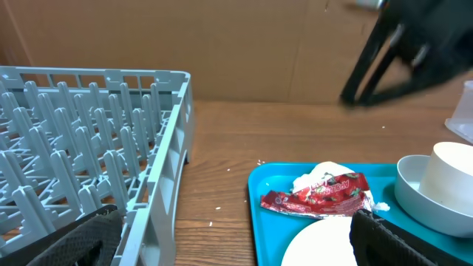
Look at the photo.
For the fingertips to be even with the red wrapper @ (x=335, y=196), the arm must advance 164 millimeters.
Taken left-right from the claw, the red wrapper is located 124 millimeters to the right.
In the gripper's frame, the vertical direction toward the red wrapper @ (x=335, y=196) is down.
